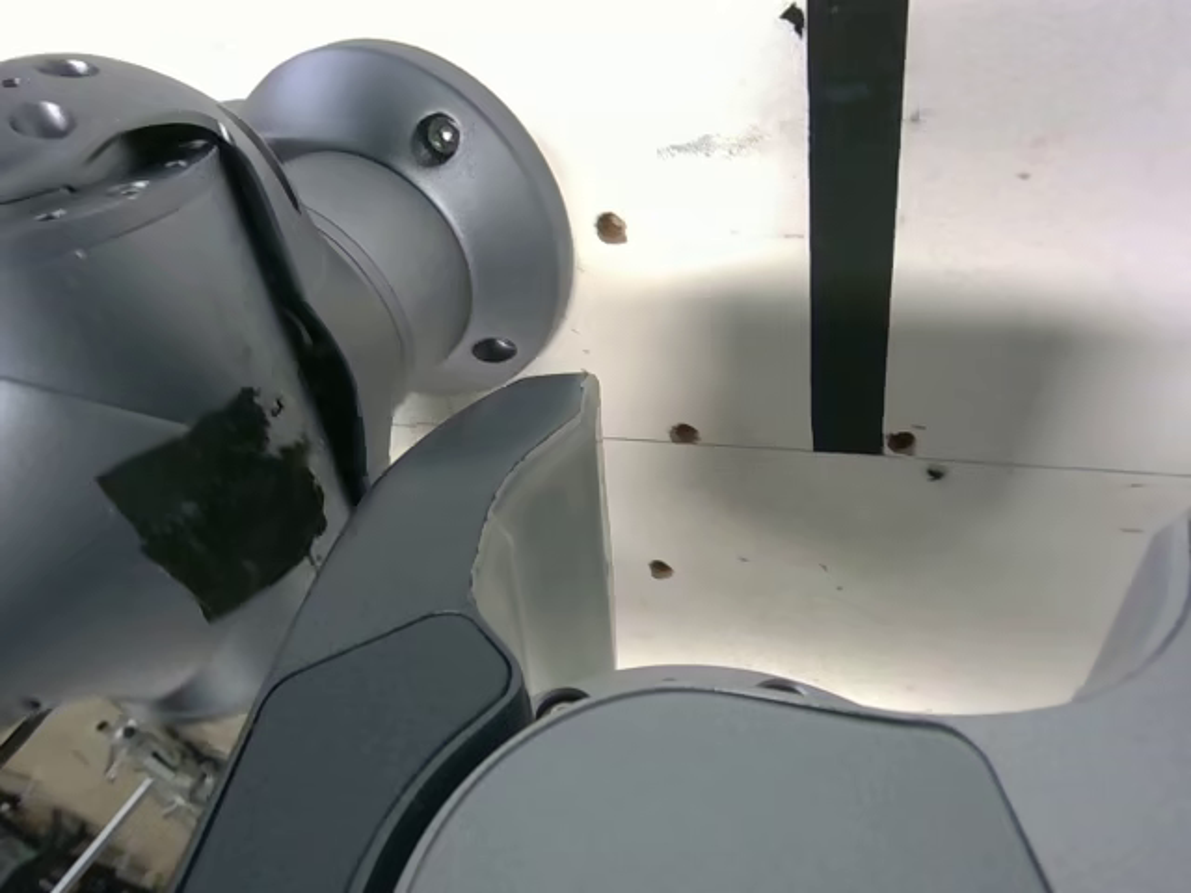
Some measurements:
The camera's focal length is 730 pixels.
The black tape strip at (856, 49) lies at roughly 6.1 inches from the camera.
